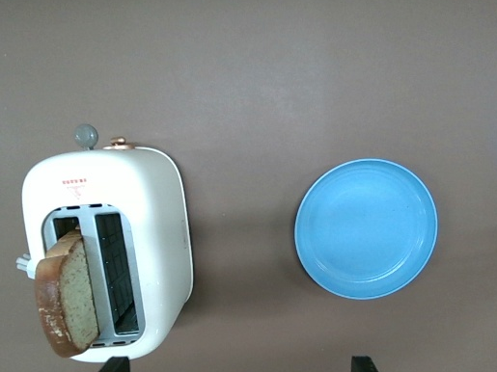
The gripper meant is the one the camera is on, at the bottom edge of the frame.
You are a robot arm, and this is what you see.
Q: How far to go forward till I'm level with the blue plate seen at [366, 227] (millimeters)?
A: 372 mm from the fingertips.
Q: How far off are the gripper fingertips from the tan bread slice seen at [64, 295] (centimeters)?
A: 22.9 cm in a straight line.
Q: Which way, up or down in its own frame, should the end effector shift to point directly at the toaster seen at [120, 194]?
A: Move up.
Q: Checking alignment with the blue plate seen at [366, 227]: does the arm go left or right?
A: That's right.
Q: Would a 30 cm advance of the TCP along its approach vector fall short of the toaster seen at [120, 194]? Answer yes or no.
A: no
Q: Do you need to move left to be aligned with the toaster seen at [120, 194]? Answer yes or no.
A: yes
